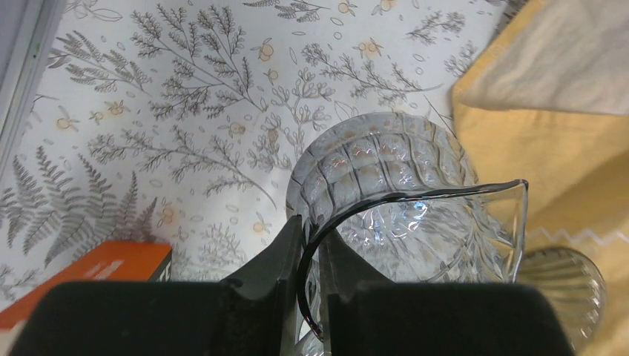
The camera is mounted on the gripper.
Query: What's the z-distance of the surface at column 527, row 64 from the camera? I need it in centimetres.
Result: About 27.6 centimetres from the camera.
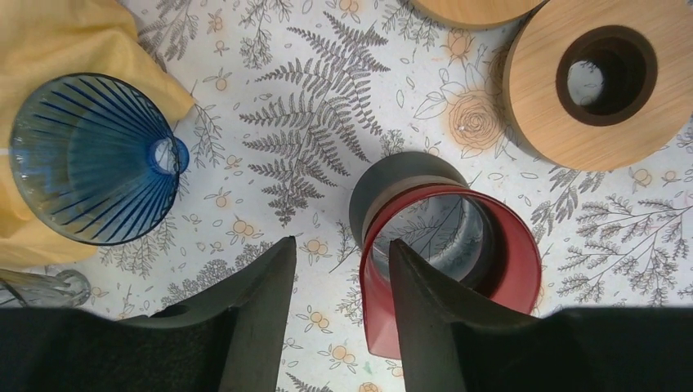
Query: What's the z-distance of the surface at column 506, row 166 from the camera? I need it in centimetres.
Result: About 25.8 centimetres from the camera.
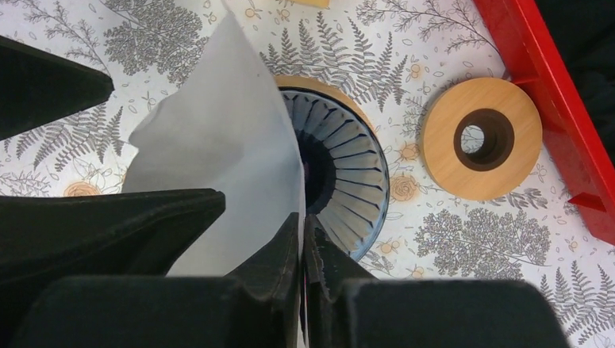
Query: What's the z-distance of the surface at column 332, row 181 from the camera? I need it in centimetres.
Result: About 20.5 centimetres from the camera.
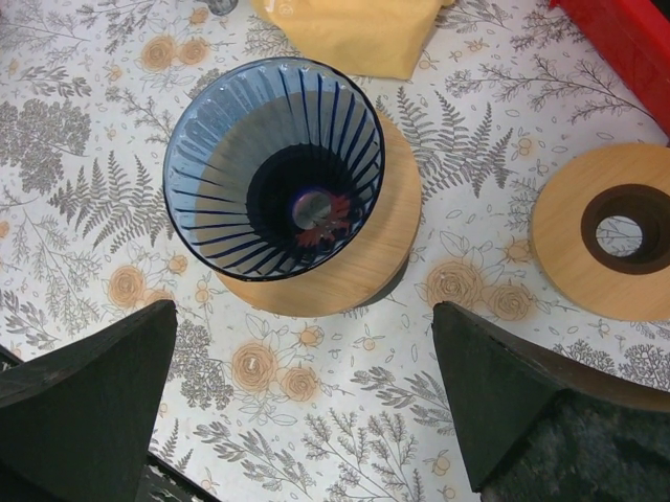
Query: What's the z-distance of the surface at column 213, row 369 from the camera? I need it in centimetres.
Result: About 37.7 centimetres from the camera.
